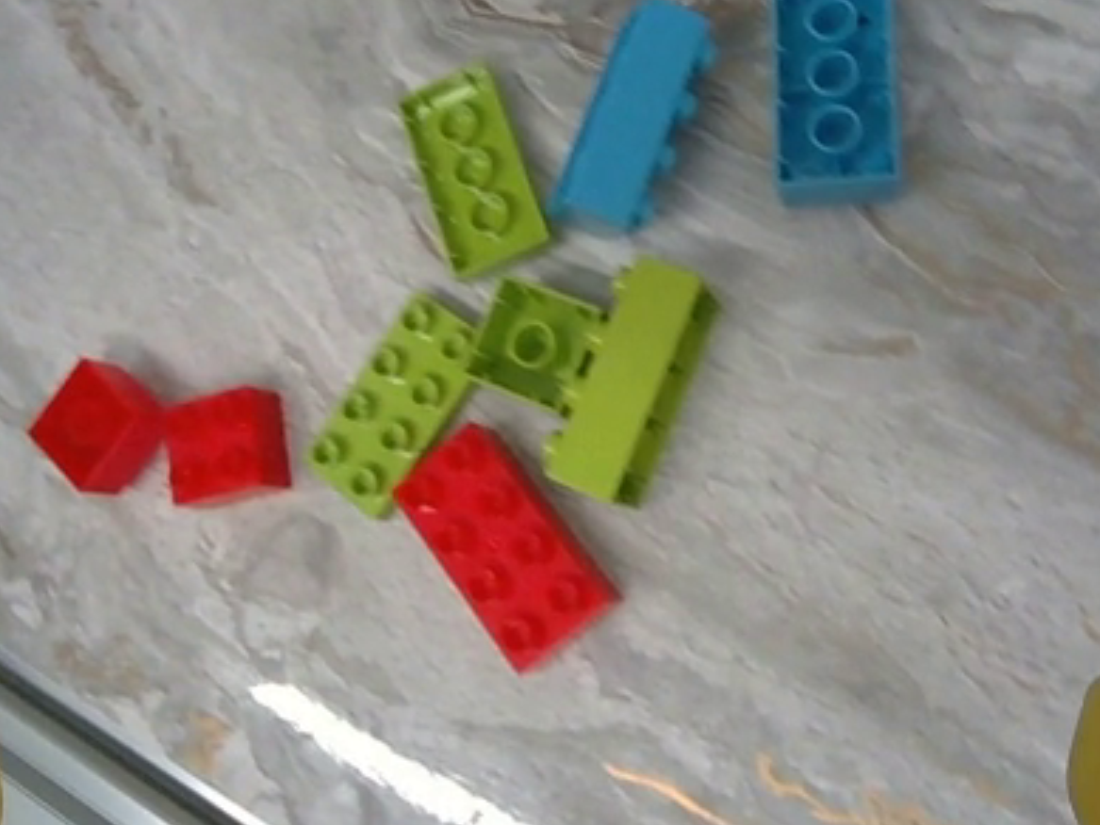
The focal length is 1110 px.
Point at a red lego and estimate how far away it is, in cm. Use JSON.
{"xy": [533, 589], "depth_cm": 29.6}
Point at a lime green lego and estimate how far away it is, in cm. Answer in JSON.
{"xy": [470, 159], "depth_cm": 34.1}
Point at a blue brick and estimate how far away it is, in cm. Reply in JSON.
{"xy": [835, 9], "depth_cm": 30.0}
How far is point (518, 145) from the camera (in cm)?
34.6
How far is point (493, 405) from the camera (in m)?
0.330
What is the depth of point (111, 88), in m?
0.405
